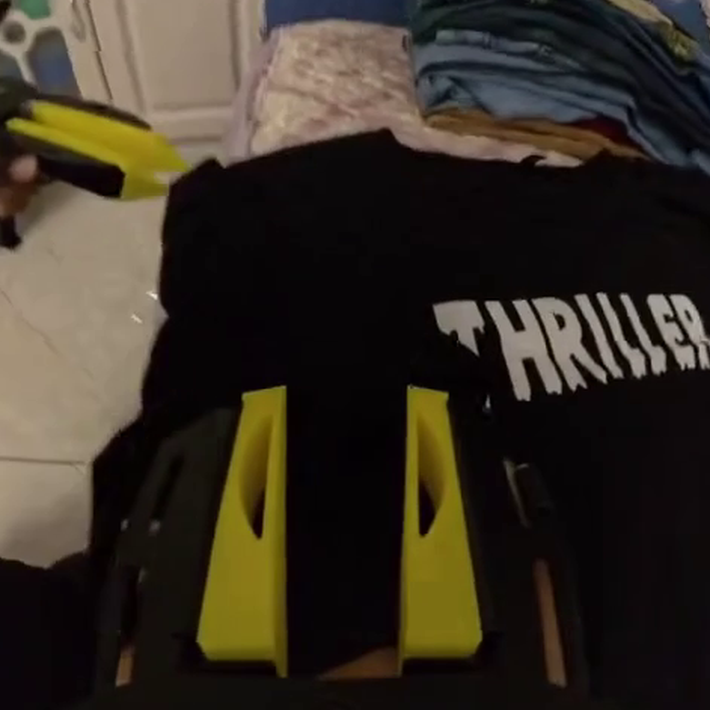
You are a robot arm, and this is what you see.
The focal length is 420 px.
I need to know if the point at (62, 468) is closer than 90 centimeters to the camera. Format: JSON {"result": false}
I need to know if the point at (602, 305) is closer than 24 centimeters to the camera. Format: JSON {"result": false}
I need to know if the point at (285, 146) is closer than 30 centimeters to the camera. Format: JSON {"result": false}
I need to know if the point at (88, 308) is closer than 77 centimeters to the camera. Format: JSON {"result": false}
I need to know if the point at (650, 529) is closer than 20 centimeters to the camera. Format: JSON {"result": false}
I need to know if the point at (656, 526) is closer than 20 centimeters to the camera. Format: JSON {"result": false}
